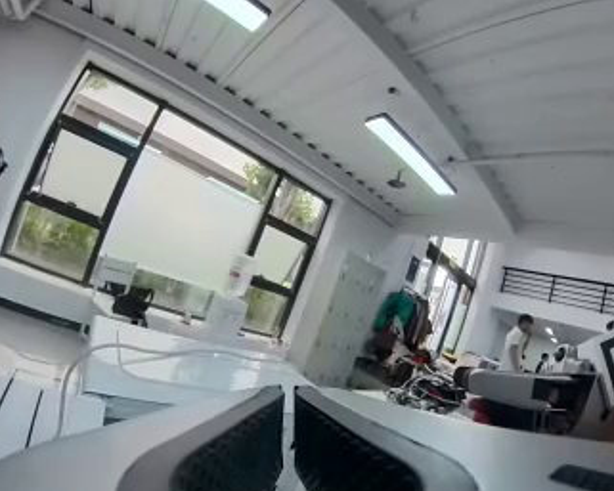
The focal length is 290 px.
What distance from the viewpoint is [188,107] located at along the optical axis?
2875mm

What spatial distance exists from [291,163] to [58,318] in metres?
3.159

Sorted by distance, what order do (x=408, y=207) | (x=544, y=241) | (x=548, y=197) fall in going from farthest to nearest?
(x=408, y=207) → (x=544, y=241) → (x=548, y=197)

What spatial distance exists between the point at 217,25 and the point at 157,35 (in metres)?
0.758

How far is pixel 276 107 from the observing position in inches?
115.49

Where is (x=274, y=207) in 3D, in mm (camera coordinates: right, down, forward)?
(-433, -514, 3831)

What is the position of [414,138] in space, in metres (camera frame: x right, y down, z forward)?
(1.037, -1.030, 2.628)

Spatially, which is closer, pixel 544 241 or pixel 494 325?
pixel 544 241

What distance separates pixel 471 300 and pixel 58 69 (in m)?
7.481

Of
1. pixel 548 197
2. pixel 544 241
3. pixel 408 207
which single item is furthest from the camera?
pixel 408 207

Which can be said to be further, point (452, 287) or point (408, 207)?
point (452, 287)

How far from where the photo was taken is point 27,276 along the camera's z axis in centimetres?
201.9

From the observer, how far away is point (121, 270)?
249.1cm

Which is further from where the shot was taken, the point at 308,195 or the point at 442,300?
the point at 442,300

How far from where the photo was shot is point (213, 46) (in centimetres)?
222.1

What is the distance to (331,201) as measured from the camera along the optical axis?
4293mm

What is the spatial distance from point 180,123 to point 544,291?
765.4 centimetres

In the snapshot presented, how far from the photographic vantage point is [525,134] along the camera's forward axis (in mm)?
1965

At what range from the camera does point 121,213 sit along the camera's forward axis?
2731 mm

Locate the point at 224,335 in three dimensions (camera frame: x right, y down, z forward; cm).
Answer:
(-85.5, 94.7, 288.2)

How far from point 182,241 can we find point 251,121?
1.595 meters

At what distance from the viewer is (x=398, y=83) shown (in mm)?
1792

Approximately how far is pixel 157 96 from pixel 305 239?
265.7cm
